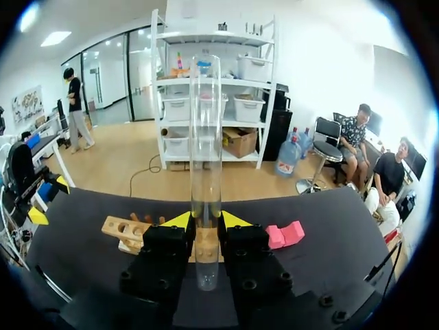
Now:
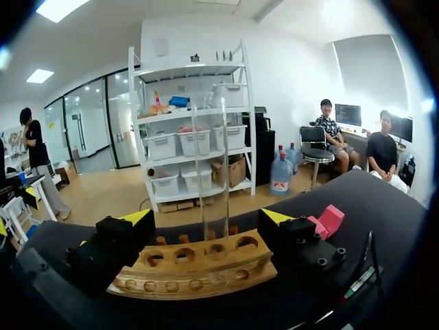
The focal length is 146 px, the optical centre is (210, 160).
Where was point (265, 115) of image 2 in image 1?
[286, 94]
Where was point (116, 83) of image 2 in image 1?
[138, 38]
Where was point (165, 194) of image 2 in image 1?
[175, 153]
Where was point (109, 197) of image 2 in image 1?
[121, 150]
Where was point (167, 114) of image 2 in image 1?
[186, 78]
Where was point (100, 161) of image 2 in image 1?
[116, 112]
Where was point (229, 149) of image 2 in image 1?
[243, 121]
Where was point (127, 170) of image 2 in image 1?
[142, 123]
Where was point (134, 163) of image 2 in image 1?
[149, 117]
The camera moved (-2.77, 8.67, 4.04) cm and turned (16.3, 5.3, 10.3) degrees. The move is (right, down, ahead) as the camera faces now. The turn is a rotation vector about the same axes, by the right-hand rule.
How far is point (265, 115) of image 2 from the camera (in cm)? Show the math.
In image 1: (286, 94)
Lens distortion: too large to triangulate
Depth by eye ≈ 185.7 cm
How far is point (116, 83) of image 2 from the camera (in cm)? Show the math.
In image 1: (138, 38)
Lens distortion: too large to triangulate
Depth by eye ≈ 244.3 cm
